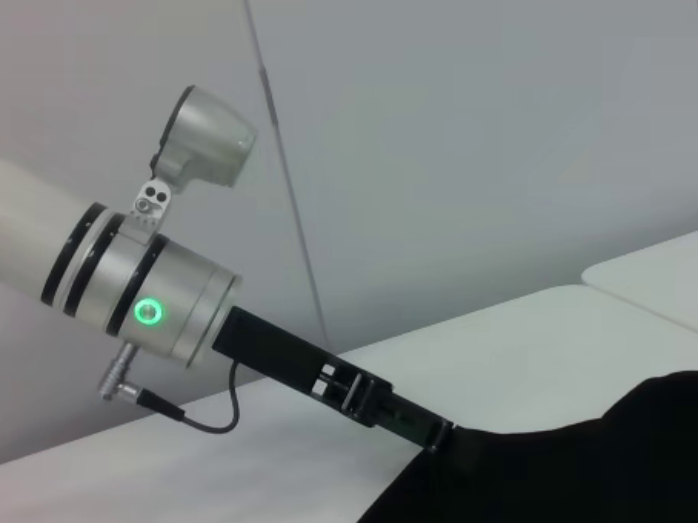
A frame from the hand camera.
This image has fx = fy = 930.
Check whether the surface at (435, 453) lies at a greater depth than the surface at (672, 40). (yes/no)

No

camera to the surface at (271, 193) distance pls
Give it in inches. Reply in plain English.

I'd say 30.3 inches.

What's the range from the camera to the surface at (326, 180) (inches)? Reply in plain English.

The depth is 30.6 inches.

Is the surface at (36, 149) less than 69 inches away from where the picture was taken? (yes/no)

Yes

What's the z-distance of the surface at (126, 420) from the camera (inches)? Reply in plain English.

I'd estimate 30.0 inches.

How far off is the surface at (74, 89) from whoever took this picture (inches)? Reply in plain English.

Somewhere near 28.2 inches.

